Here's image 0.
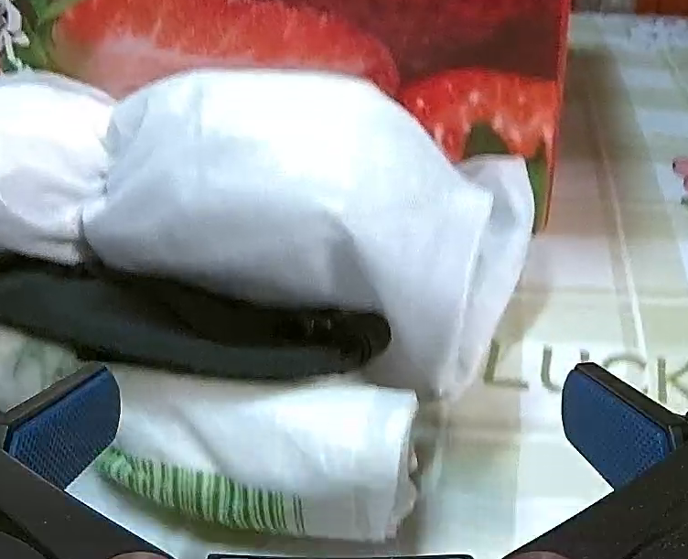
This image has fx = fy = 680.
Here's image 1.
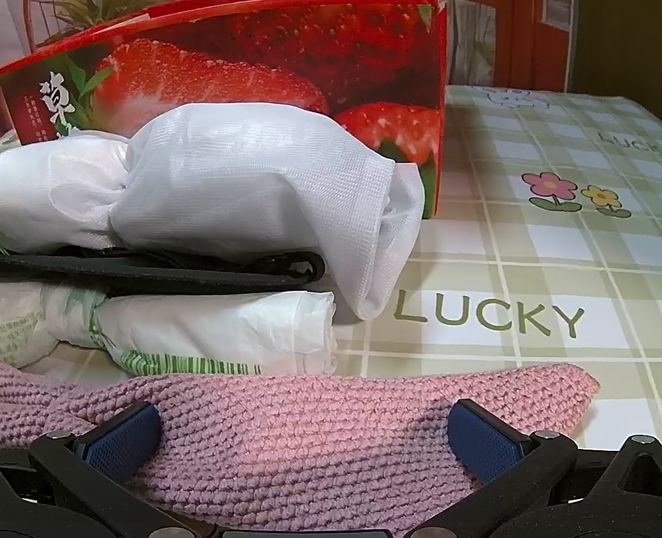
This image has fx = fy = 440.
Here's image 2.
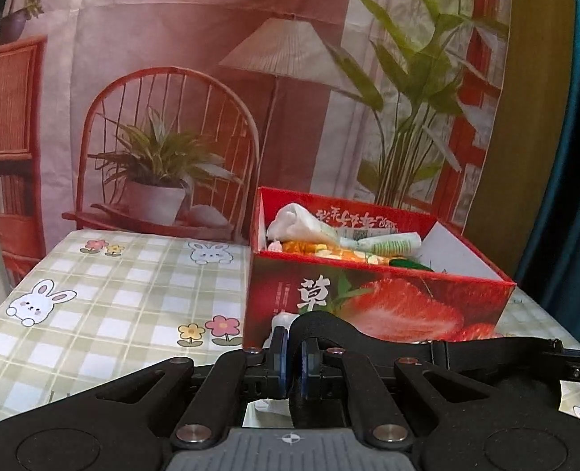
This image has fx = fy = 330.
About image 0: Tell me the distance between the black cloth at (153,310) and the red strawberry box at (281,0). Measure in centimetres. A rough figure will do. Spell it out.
fourteen centimetres
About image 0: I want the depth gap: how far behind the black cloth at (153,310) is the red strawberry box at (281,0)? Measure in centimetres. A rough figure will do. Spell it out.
five centimetres
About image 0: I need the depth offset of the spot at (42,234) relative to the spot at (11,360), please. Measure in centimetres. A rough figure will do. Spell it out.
three centimetres
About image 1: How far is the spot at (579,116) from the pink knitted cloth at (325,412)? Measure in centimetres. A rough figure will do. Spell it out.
forty-eight centimetres
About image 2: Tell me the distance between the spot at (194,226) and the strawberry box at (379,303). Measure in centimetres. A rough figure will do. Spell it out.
fifty-two centimetres
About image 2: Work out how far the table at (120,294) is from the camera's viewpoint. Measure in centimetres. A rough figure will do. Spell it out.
forty-one centimetres
